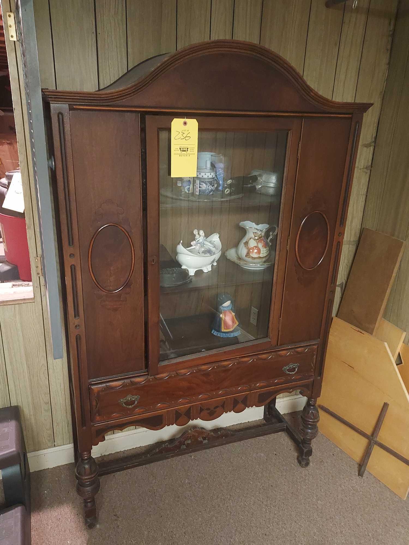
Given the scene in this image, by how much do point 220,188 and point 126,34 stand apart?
1.91 feet

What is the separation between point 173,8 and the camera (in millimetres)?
1377

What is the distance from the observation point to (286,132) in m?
1.31

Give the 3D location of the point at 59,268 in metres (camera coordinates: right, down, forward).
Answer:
(-0.50, -0.01, 1.44)

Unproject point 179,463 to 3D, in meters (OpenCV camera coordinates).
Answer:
(-0.11, 0.84, 1.82)

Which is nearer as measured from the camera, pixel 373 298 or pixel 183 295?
pixel 183 295

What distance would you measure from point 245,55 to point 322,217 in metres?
0.58

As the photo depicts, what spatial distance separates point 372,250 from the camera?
6.17ft

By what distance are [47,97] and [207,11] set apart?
734mm

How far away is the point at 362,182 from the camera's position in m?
1.92

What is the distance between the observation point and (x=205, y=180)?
4.49 feet

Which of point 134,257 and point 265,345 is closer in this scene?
point 134,257

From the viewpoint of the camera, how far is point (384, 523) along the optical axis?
5.16 ft

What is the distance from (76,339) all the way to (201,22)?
114 cm

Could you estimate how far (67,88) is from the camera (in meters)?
1.33

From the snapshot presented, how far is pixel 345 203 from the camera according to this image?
146 cm

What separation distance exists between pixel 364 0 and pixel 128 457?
6.88ft

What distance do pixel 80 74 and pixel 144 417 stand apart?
116cm

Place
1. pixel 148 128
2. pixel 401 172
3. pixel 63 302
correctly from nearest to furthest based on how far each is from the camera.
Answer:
pixel 148 128, pixel 63 302, pixel 401 172

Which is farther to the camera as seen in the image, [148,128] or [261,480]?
[261,480]

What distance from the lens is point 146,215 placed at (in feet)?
3.95

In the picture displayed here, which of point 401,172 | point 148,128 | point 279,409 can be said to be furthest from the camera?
point 279,409

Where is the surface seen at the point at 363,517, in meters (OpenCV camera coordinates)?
(0.61, 0.94, 1.59)
